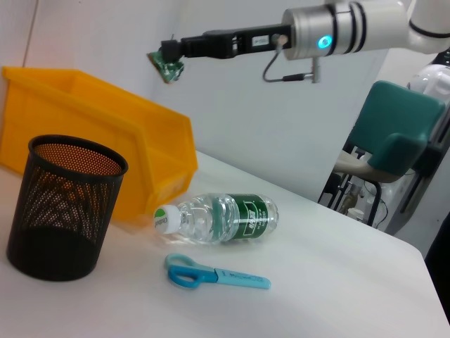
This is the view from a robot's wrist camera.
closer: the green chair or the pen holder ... The pen holder.
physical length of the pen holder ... 12.8 cm.
